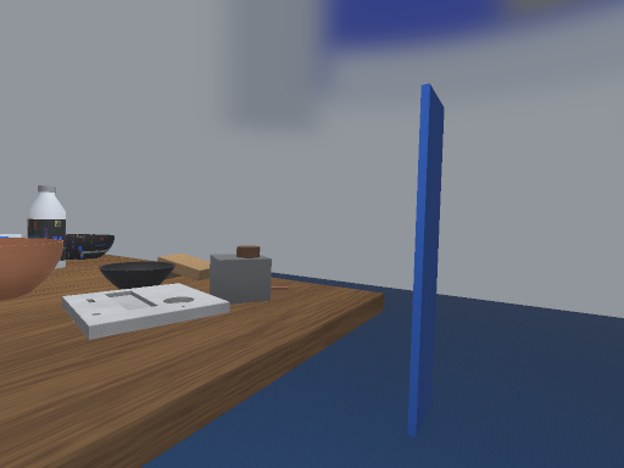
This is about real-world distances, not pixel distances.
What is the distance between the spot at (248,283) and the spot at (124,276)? 18.3 cm
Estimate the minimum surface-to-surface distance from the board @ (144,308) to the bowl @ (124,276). 1.6 cm
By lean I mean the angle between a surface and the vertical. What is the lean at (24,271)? 25°
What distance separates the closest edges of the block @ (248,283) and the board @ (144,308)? 0.6 cm
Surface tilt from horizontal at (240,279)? 90°
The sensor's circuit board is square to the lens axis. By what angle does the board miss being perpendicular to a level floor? 2°
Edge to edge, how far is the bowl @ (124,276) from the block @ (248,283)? 6.8 cm
